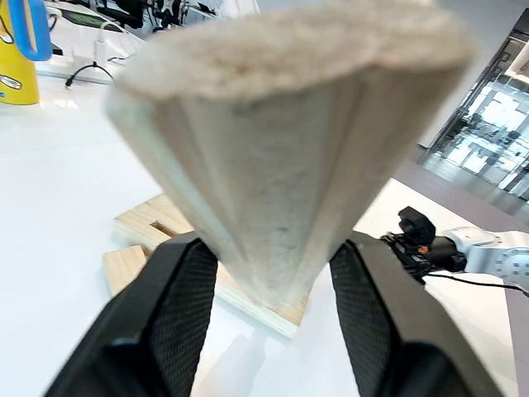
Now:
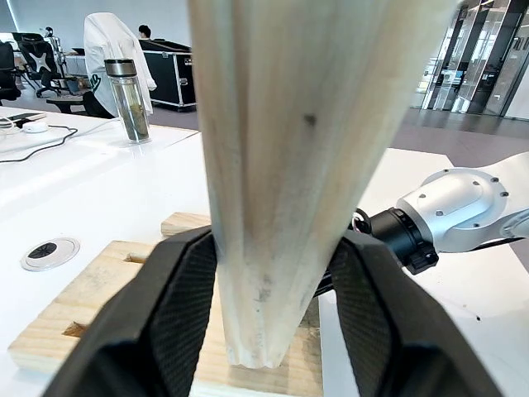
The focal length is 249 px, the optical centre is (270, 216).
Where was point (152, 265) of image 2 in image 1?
on the gripper
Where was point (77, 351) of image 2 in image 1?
on the gripper
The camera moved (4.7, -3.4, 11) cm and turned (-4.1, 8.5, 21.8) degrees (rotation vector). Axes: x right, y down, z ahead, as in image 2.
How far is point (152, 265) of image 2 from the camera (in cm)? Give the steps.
Same point in image 1: it moves with the camera, so can't triangulate
Depth by eye ≈ 6.7 cm
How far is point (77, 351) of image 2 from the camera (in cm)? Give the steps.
Same point in image 1: it moves with the camera, so can't triangulate
Depth by eye ≈ 4.9 cm
